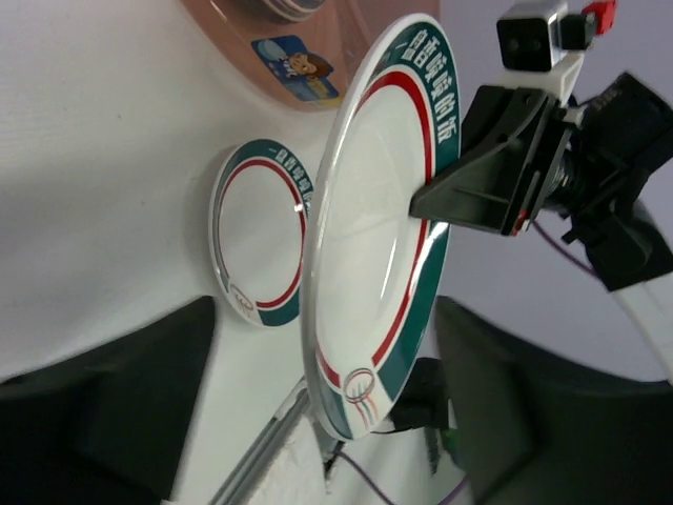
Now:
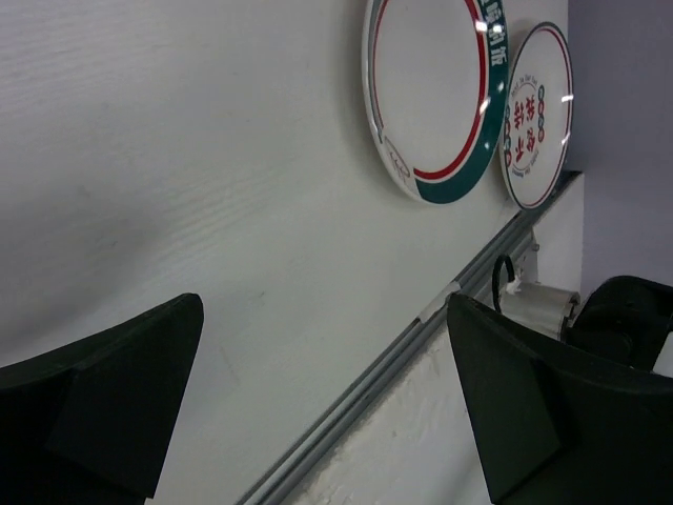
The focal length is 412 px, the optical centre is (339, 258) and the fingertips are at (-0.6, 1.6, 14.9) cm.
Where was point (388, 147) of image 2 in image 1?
[234, 292]
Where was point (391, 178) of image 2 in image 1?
[238, 314]
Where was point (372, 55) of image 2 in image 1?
[216, 224]
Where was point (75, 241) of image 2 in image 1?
out of view
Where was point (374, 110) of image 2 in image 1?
[219, 263]
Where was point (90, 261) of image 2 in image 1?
out of view
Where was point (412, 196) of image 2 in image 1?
[254, 323]
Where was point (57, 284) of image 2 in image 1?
out of view
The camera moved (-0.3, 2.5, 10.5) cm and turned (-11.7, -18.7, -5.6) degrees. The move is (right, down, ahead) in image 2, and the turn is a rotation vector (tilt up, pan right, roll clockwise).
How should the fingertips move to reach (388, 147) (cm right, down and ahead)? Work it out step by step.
Match in image 1: (234, 292)
Lens distortion: small
Without the rotation = (234, 292) rotated by (11.7, 18.7, 5.6) degrees = (372, 203)
Parallax in y = 203 - 147 = 56 px
Pixels from centre = 203 - 258 = -55 px
Depth = (focal length × move down - pixels from centre × move ahead) / parallax = (412 × 2.5 - (-55) × 10.5) / 56 = (1030 - (-577.5)) / 56 = 1607.5 / 56 = 28.7 cm
Right of the camera = (x - centre x) × depth / focal length = (388 - 339) × 28.7 / 412 = 3.4 cm
Down from the camera = (y - centre y) × depth / focal length = (147 - 258) × 28.7 / 412 = -7.7 cm
Offset = (right, down, depth) - fingertips = (3.4, -7.7, 28.7) - (-0.6, 1.6, 14.9) = (4.0, -9.3, 13.8) cm
Between the fingers? no
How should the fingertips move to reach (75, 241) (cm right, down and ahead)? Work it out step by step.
Match in image 1: out of view, so can't triangulate
Depth by eye ≈ 16.8 cm
Right of the camera = (x - centre x) × depth / focal length = (75 - 339) × 16.8 / 412 = -10.8 cm
Down from the camera = (y - centre y) × depth / focal length = (241 - 258) × 16.8 / 412 = -0.7 cm
Offset = (right, down, depth) - fingertips = (-10.8, -0.7, 16.8) - (-0.6, 1.6, 14.9) = (-10.2, -2.3, 1.9) cm
Between the fingers? no
